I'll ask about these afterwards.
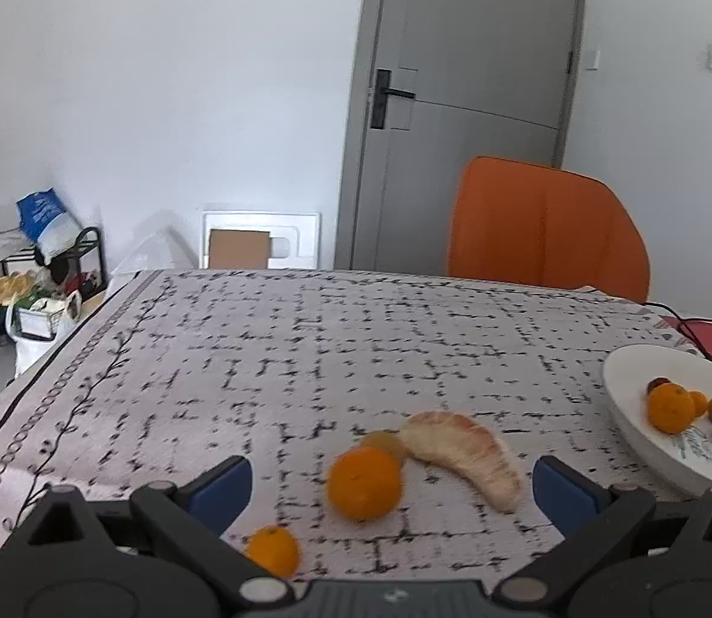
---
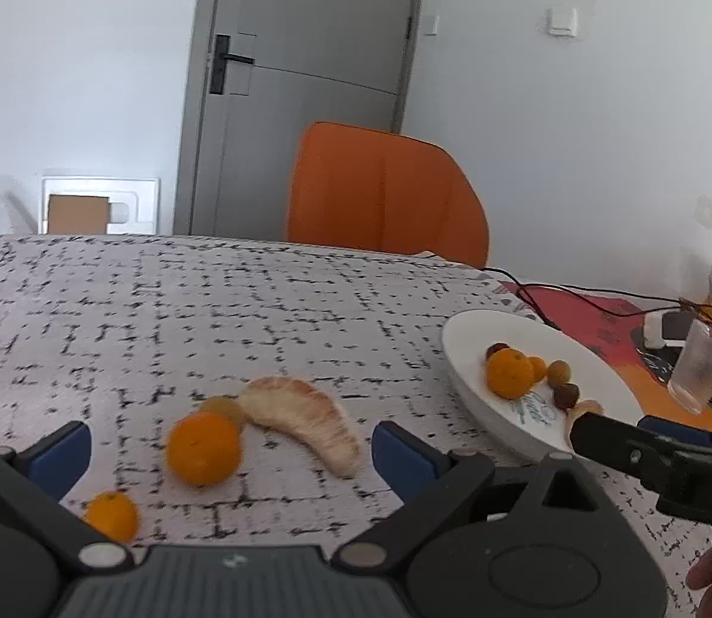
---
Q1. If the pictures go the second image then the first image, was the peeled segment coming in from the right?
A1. No

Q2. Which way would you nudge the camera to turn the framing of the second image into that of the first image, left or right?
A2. Left

